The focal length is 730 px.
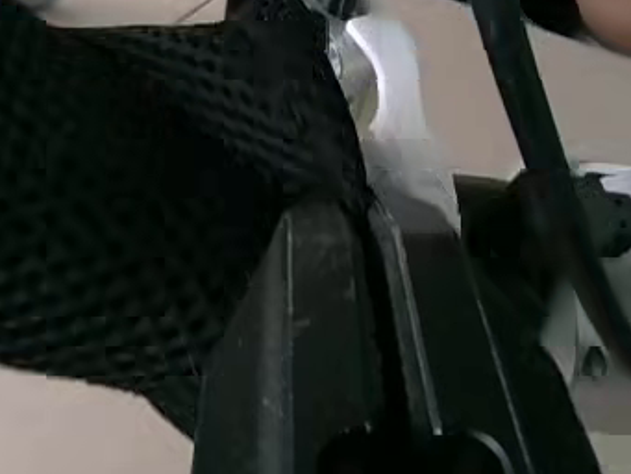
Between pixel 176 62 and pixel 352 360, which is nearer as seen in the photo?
pixel 352 360

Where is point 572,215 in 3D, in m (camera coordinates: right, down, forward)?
(0.036, -0.003, 0.104)

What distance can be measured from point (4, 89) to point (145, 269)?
2.9 centimetres

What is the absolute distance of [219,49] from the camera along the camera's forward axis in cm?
10.8

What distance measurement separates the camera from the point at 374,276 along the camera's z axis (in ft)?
0.244

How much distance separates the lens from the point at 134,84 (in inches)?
4.00

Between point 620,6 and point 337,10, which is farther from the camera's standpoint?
point 620,6

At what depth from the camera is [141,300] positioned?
0.094m

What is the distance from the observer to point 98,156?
93 mm

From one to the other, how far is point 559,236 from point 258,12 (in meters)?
0.056

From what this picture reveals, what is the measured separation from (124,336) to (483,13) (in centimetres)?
6.1

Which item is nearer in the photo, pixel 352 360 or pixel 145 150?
pixel 352 360

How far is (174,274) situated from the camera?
0.094 metres

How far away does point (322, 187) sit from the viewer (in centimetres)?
9.6

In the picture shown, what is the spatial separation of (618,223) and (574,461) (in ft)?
0.309

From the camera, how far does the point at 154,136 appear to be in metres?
0.098

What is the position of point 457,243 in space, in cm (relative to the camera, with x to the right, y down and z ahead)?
(1.5, 0.1, 8.1)

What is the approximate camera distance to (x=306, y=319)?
0.067 metres

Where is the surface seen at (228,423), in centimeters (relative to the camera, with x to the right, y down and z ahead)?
(-0.7, 1.5, 6.2)

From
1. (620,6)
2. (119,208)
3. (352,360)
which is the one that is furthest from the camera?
(620,6)

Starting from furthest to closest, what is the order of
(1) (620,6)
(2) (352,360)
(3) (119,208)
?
(1) (620,6), (3) (119,208), (2) (352,360)
